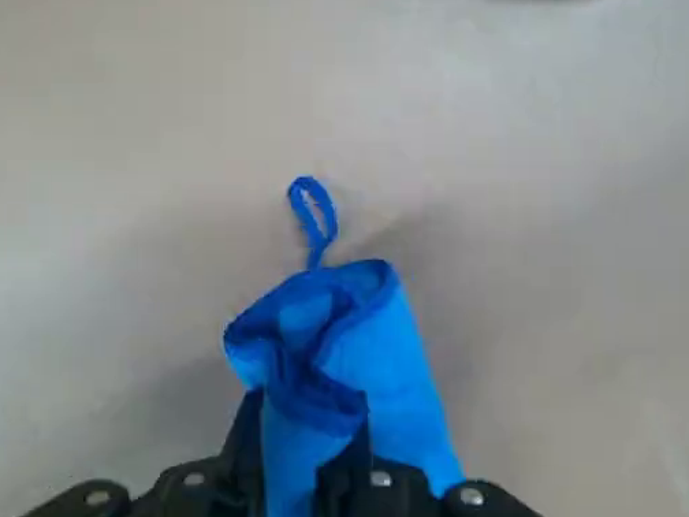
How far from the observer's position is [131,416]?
9.45 inches

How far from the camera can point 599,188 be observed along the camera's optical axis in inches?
8.79

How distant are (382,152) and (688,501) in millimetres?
218

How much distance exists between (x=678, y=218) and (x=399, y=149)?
123mm

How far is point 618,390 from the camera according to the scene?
239 millimetres

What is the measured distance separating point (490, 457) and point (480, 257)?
94mm

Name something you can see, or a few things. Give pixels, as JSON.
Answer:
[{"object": "blue cloth", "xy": [328, 342]}]

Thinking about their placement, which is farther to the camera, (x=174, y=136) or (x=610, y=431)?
(x=610, y=431)

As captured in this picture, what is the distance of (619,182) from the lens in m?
0.223

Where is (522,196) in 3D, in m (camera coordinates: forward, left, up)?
(0.224, -0.075, 0.026)

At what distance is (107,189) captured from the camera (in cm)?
22.2

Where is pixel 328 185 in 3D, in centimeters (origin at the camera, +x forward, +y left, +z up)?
(22.2, 0.7, 3.1)

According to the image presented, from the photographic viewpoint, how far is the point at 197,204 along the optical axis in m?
0.223

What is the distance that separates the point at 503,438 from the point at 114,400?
0.179m

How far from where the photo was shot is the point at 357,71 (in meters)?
0.214

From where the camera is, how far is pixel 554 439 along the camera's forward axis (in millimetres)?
243

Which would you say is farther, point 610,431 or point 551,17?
point 610,431
